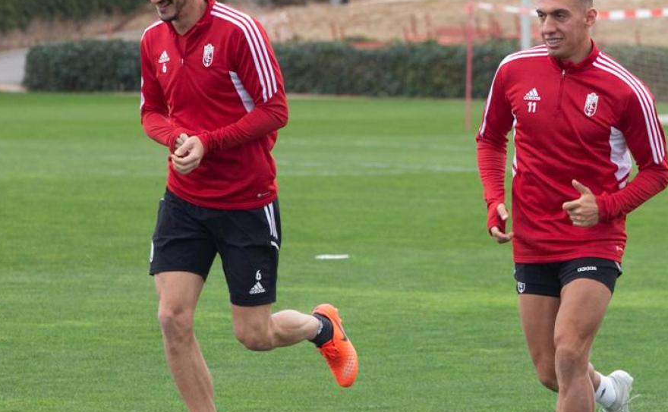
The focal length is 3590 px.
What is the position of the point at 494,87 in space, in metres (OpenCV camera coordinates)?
(0.65, -0.48, 14.50)

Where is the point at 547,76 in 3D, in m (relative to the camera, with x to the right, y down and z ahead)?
(0.84, -0.51, 14.14)

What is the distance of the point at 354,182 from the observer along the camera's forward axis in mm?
48454

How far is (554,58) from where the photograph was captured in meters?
14.1

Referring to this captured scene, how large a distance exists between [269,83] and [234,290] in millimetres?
963

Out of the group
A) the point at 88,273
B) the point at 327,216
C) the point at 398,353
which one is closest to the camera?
the point at 398,353

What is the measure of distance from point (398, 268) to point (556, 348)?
1677 cm

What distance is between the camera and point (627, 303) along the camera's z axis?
26.4 m

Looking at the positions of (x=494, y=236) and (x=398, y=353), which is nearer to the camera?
(x=494, y=236)

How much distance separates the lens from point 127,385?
1914cm

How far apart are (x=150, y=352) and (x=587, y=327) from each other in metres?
8.00

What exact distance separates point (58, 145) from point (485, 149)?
152 ft

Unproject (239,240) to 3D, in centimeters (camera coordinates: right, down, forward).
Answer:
(-41, 15, 1554)

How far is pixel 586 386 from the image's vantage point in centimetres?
1372

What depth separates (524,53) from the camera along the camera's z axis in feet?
47.5

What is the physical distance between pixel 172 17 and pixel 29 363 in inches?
219

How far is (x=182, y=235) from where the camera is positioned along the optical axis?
15.4 m

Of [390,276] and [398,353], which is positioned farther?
[390,276]

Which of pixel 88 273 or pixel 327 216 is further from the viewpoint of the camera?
pixel 327 216

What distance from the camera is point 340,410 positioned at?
17.9m

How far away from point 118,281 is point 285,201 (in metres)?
14.1

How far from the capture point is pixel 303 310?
83.1ft

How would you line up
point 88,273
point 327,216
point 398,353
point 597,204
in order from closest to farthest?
1. point 597,204
2. point 398,353
3. point 88,273
4. point 327,216
